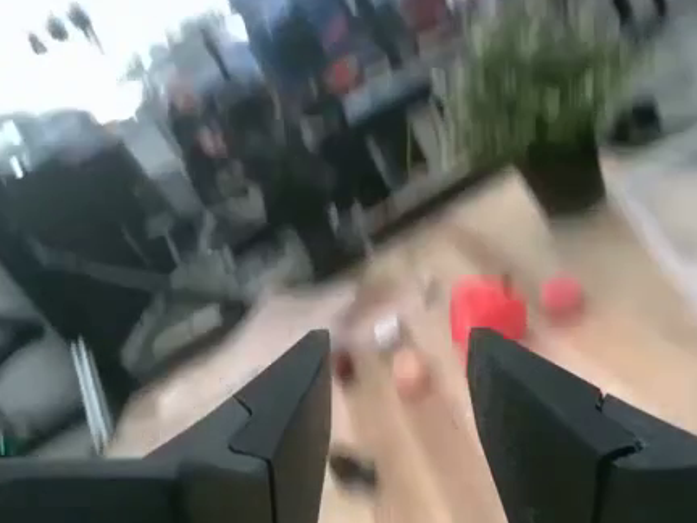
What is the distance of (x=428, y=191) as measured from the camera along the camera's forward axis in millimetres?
800

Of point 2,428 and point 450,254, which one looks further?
point 2,428

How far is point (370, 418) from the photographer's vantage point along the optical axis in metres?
0.422

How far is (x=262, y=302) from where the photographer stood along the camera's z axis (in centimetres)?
74.6

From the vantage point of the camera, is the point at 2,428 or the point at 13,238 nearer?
the point at 13,238

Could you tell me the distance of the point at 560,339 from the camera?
1.252ft

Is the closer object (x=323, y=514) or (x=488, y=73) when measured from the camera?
(x=323, y=514)

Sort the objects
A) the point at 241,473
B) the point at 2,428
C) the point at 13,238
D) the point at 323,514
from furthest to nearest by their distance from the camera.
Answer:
the point at 2,428 → the point at 13,238 → the point at 323,514 → the point at 241,473

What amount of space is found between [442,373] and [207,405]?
29.9cm

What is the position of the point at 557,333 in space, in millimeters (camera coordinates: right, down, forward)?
(157, 54, 391)

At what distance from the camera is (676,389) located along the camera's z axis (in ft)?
0.963

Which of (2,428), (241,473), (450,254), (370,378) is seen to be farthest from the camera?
(2,428)

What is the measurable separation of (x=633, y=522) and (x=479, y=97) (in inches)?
17.61

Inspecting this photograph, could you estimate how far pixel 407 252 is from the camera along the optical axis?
26.81 inches

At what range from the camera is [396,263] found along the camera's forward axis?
669 millimetres

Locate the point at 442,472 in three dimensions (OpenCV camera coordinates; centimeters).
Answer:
(6.0, 13.5, 33.4)

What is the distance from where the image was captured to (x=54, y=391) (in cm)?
88.9

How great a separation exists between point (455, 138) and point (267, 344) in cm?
33.2

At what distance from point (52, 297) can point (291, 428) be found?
0.766 metres

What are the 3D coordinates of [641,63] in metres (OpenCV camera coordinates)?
(0.258, -0.174, 0.455)

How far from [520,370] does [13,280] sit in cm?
77.9

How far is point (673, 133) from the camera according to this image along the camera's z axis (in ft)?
1.807

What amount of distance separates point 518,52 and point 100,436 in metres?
0.658
